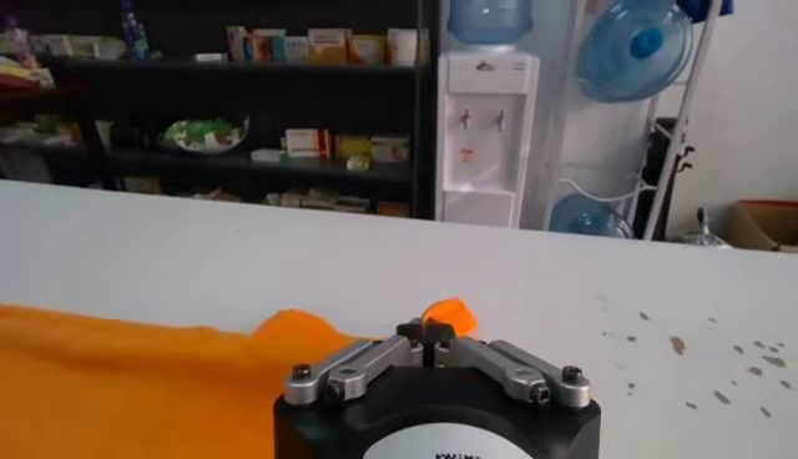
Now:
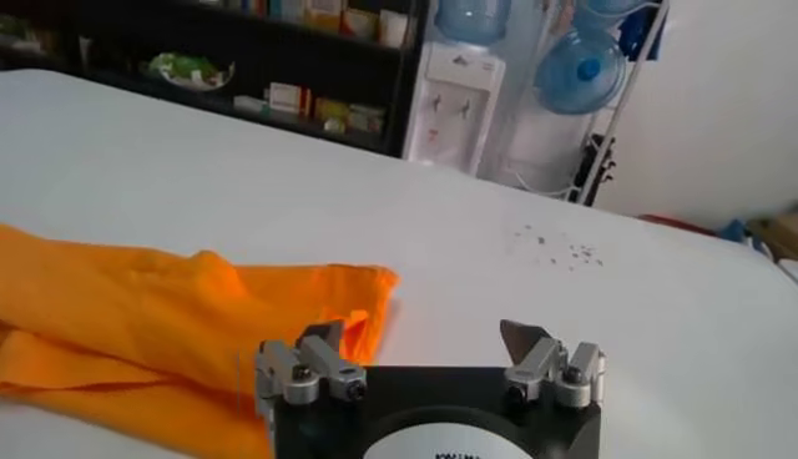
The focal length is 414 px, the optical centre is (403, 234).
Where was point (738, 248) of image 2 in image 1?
out of view
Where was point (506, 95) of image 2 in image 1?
[545, 94]
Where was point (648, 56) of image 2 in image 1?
[721, 11]
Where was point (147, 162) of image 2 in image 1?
[40, 305]
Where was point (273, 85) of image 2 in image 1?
[289, 132]
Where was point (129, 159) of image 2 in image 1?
[15, 304]
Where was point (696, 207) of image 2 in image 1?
out of view
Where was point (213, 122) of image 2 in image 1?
[168, 211]
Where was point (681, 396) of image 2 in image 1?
out of view
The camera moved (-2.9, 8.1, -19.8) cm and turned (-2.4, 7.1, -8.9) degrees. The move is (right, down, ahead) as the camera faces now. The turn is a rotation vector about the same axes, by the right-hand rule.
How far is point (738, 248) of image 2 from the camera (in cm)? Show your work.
Match in image 1: out of view, so can't triangulate
Depth by eye ≈ 59.5 cm
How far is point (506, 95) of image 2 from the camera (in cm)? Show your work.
Match in image 1: (545, 94)
Lens distortion: small
With the camera's turn undone = (545, 94) rotated by (2.4, -7.1, 8.9) degrees = (512, 99)
Shift in x = 512 - 506 = 6 px, too small to triangulate
Depth by eye ≈ 163.5 cm
